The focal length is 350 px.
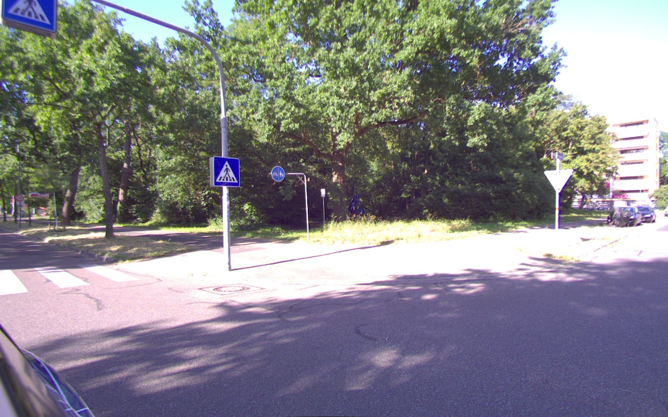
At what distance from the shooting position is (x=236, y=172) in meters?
9.24

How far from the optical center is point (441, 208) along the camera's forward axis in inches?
1064

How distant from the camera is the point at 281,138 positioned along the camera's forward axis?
23635 millimetres

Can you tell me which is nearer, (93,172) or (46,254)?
(46,254)

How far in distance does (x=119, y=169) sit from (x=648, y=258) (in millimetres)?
42378

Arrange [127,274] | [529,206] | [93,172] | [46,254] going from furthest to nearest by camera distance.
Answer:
[93,172], [529,206], [46,254], [127,274]

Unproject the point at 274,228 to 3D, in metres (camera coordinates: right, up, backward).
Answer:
(-3.49, -1.32, -22.31)

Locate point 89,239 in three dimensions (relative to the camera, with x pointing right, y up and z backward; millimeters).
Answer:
(-13038, -1685, -18926)

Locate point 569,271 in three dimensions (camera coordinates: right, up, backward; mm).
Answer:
(5901, -1541, -8520)

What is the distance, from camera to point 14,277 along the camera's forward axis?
26.9 feet

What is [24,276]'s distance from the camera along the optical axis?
8388 mm

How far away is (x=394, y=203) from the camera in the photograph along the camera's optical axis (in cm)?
4288

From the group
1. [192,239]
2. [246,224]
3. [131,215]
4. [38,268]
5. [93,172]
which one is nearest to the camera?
[38,268]

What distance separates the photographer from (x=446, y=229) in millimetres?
19120

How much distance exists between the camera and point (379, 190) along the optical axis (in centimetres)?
4267

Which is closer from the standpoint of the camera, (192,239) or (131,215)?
(192,239)

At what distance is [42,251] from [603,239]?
23.8 metres

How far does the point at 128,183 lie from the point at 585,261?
40.4 m

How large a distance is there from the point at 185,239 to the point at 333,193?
883 cm

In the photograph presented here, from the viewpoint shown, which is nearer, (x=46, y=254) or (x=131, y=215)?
(x=46, y=254)

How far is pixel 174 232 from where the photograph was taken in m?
22.9

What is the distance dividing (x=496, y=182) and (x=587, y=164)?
1372 centimetres

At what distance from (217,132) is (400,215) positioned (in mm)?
30115
